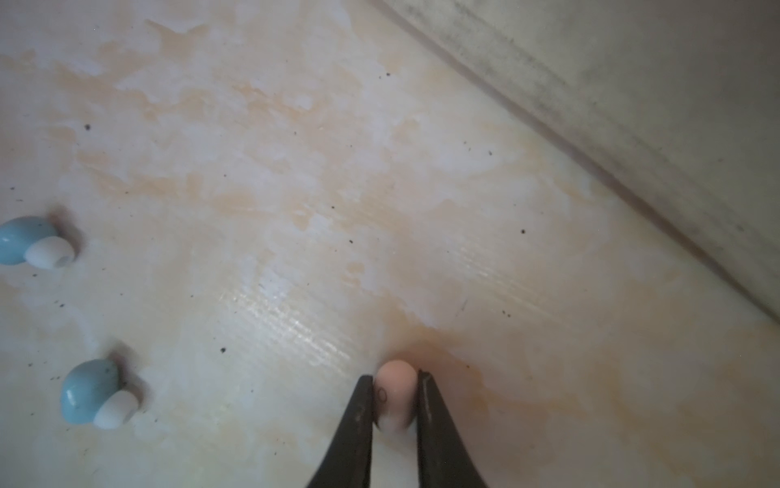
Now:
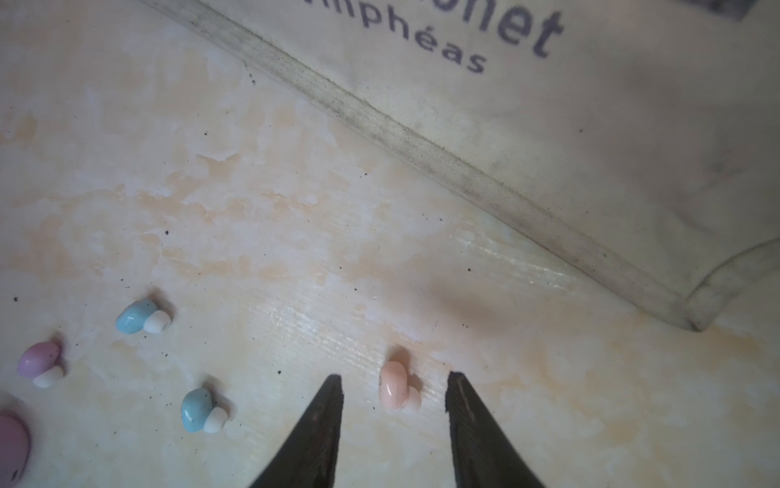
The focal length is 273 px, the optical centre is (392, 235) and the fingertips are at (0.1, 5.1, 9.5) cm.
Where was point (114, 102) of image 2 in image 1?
out of view
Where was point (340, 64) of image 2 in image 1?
out of view
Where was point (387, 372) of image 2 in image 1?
[386, 369]
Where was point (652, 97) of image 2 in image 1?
out of view
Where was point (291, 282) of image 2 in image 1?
[257, 220]
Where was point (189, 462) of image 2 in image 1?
[74, 466]
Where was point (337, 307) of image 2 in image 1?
[321, 265]
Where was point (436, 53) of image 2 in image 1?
out of view
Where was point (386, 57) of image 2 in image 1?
out of view
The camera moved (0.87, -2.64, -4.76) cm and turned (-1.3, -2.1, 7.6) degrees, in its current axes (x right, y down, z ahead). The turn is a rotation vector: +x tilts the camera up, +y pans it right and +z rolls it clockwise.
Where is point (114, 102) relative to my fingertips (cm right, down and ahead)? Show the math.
Match in image 1: out of view, so can't triangulate
Depth ≈ 16.7 cm
Right of the camera ≈ -17.1 cm
Down from the camera ≈ -7.6 cm
Offset = (right, down, depth) - fingertips = (-17.1, -7.6, 16.7) - (0.1, 5.1, 9.5) = (-17.2, -12.7, 7.2) cm
Between the fingers? no
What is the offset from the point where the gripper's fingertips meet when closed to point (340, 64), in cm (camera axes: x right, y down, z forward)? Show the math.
Match in image 1: out of view, so can't triangulate
Depth ≈ 12.9 cm
Right of the camera ≈ -2.5 cm
Down from the camera ≈ -7.5 cm
Offset = (right, down, depth) - fingertips = (-2.5, -7.5, 12.9) - (0.1, 5.1, 9.5) = (-2.6, -12.6, 3.4) cm
Between the fingers? no
